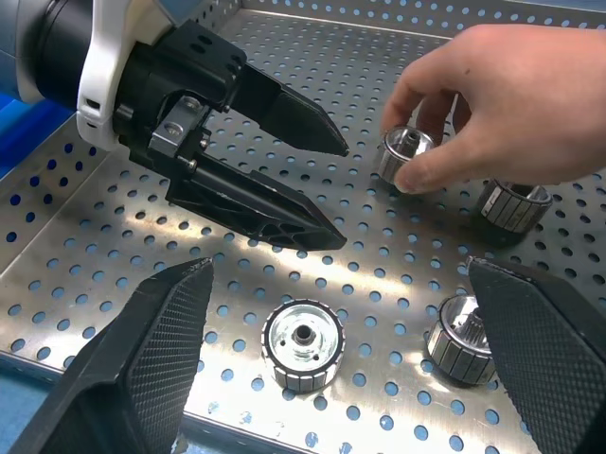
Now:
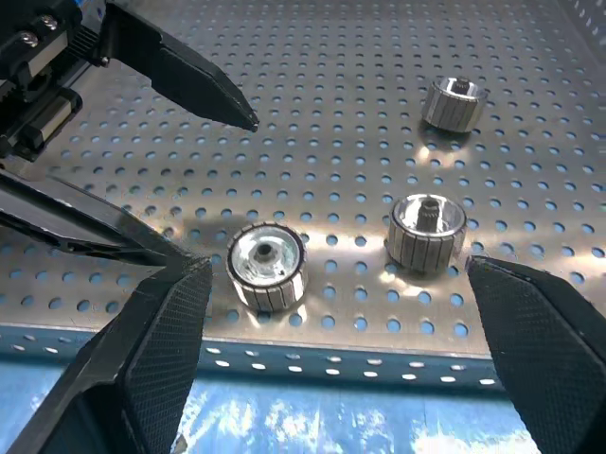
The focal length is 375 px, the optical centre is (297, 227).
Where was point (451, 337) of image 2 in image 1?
out of view
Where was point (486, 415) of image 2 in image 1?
out of view
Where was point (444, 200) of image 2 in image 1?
hidden
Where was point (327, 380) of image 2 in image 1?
out of view
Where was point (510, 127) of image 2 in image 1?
[576, 228]
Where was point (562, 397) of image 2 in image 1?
on the gripper
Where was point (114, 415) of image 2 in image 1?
on the gripper
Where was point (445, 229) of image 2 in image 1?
hidden
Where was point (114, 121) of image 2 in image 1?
hidden
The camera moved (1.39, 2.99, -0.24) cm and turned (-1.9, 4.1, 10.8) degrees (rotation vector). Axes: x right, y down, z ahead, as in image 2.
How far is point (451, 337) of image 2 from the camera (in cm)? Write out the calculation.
In image 1: out of view, so can't triangulate
Depth: about 17.2 cm
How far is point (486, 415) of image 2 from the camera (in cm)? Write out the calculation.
In image 1: out of view, so can't triangulate
Depth: about 15.6 cm
